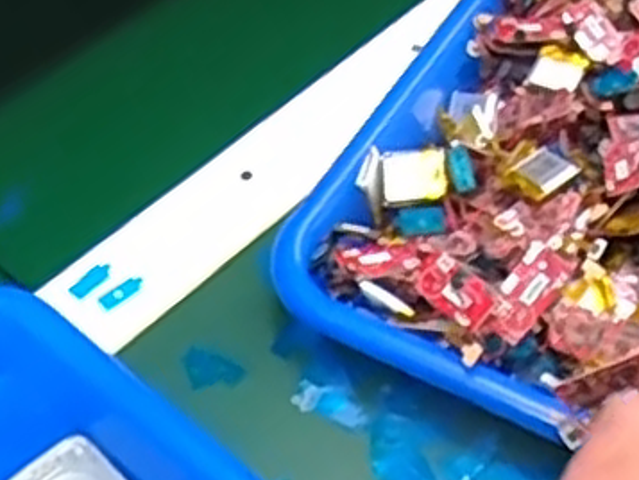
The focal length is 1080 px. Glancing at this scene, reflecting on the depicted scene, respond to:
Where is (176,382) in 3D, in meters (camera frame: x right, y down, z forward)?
(-0.047, 0.047, 0.362)

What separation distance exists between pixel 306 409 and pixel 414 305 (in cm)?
5.0

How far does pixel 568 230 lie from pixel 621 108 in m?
0.052

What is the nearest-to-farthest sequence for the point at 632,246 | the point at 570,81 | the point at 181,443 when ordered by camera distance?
the point at 181,443
the point at 632,246
the point at 570,81

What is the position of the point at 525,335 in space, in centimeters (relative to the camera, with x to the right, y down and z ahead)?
(6.3, 2.9, 32.9)

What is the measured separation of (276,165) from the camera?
41.7 centimetres

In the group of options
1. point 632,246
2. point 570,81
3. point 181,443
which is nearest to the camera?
point 181,443

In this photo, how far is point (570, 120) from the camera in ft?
1.308

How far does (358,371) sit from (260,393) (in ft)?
0.108

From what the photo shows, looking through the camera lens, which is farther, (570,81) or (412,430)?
(570,81)

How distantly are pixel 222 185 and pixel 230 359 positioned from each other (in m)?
0.078

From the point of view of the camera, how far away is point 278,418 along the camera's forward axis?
13.95 inches

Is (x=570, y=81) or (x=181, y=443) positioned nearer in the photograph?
(x=181, y=443)

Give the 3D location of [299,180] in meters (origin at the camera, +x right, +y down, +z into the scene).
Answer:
(-0.007, -0.023, 0.412)

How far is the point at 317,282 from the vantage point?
355 millimetres

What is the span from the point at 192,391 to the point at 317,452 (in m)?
0.046

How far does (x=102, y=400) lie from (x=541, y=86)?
0.191m

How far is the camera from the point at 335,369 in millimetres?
362

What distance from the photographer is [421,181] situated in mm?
371

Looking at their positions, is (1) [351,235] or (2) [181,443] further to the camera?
(1) [351,235]

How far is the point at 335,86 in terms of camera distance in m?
0.446

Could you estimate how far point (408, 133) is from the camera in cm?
40.9

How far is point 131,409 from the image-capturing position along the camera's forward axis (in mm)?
330
